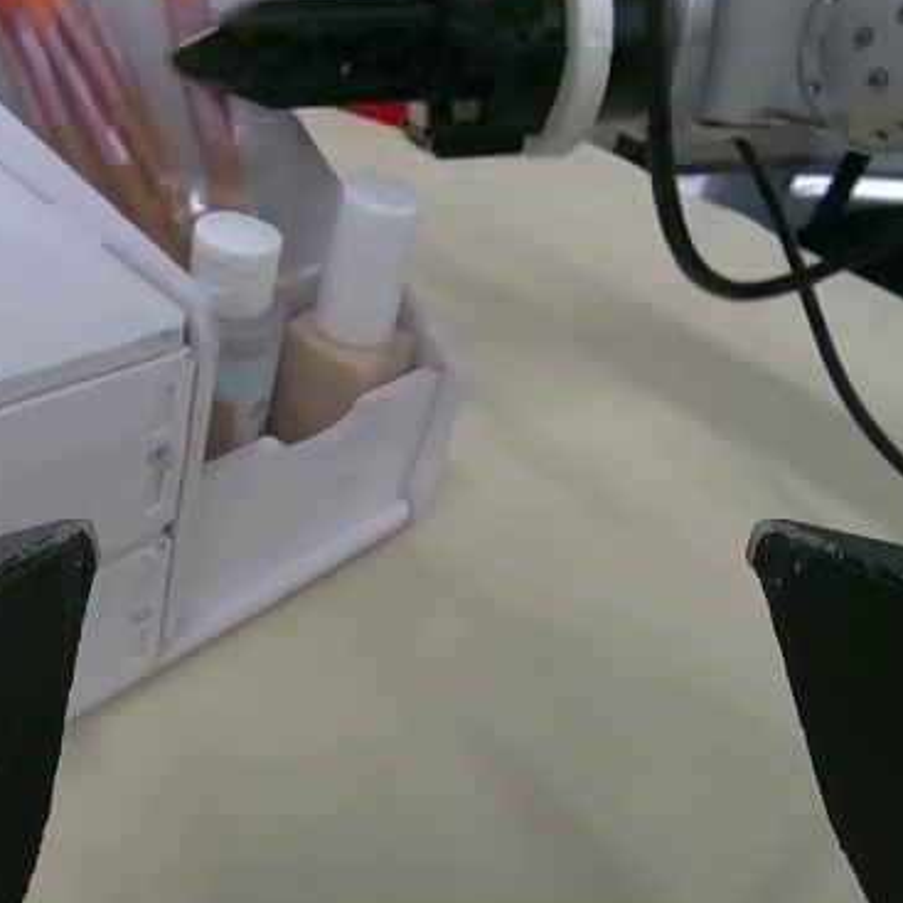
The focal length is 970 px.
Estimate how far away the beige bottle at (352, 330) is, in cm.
28.0
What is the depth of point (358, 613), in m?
0.31
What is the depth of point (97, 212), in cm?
21.7
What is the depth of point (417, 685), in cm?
28.7
